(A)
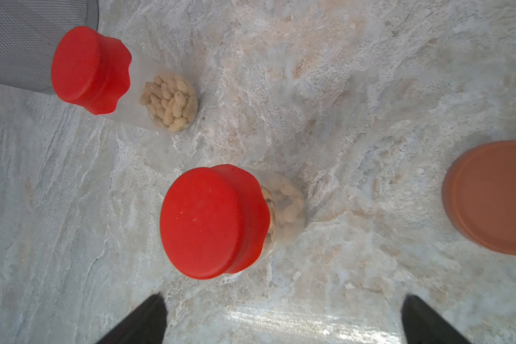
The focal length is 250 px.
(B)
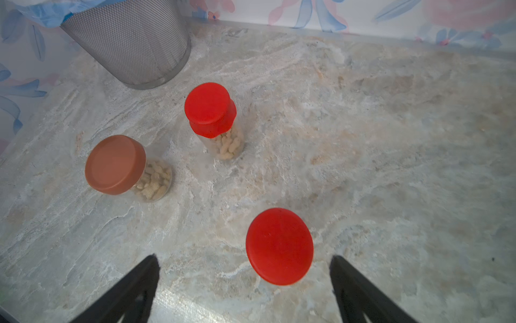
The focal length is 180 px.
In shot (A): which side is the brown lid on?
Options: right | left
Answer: right
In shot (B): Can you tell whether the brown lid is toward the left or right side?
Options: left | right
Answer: left
